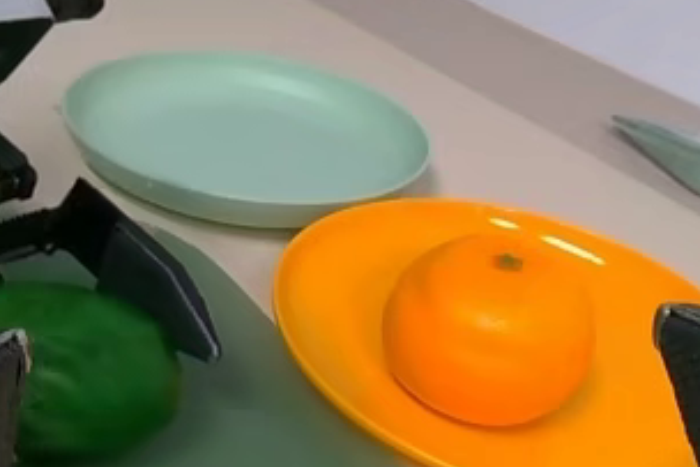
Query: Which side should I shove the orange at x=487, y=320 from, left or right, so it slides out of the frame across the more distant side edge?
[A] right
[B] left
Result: A
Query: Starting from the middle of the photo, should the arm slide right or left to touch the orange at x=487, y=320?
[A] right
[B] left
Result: A
